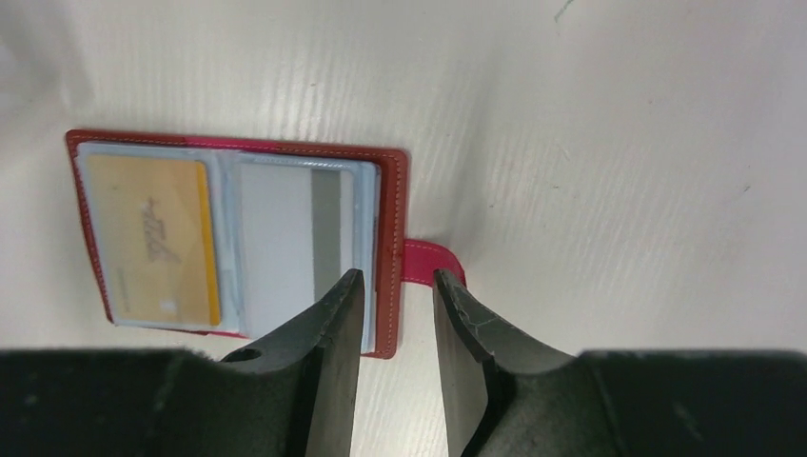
Q: Give me the position of the yellow-orange card, taking the gripper's closed fingertip point as the reference, in cm along the camera axes (x right, y down, z forward).
A: -11.4, -3.2, 3.8
